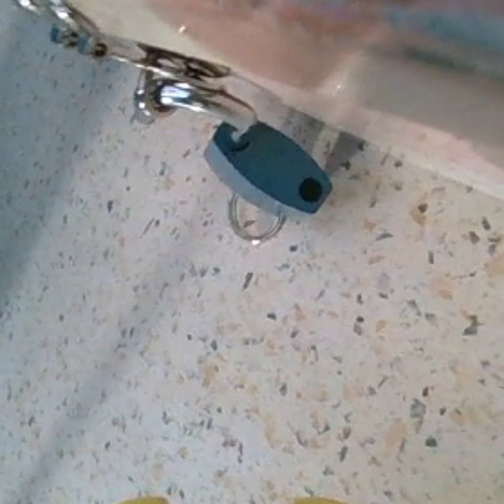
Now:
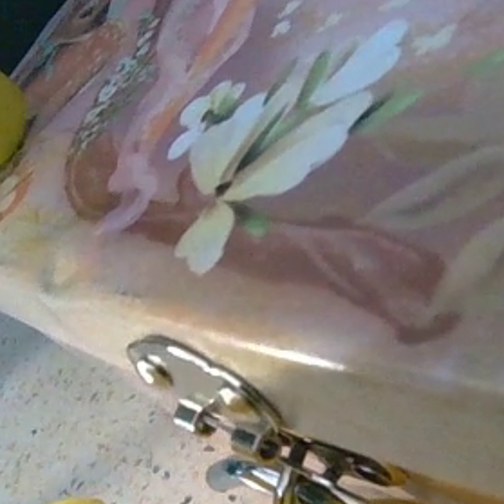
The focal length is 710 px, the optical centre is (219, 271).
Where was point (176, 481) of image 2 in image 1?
[228, 269]
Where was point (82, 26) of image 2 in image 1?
out of view
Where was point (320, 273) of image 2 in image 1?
moved
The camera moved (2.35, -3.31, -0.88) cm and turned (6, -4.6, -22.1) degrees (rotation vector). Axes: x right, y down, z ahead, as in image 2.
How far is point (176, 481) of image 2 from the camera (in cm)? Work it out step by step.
Same point in image 1: (228, 269)
Lens distortion: small
Corrected for the turn = (228, 269) rotated by (-6, 4.6, 22.1) degrees = (270, 356)
Parallax in y = 356 - 481 = -125 px
Pixels from centre = 356 - 271 = 85 px
Depth = (focal length * move down - pixels from centre * move ahead) / parallax = (710 * (-3.31) - 85 * (-0.88)) / (-125) = (-2350.1 - (-74.8)) / (-125) = -2275.3 / (-125) = 18.2 cm
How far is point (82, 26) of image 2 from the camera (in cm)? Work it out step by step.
Same point in image 1: out of view, so can't triangulate
Estimated depth ~ 15.8 cm
